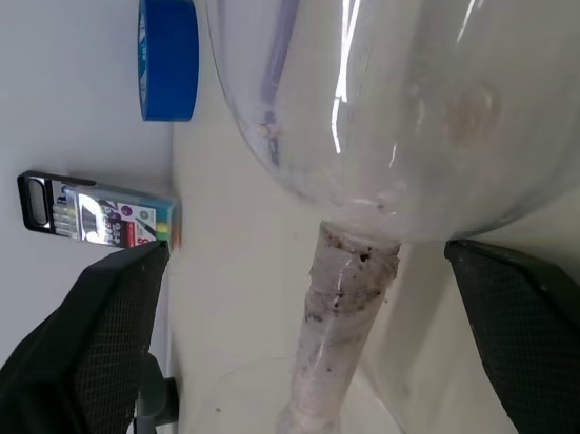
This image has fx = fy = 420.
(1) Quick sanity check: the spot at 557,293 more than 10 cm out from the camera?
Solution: No
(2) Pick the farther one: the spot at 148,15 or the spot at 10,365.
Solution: The spot at 148,15
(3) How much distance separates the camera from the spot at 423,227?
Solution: 10.4 cm
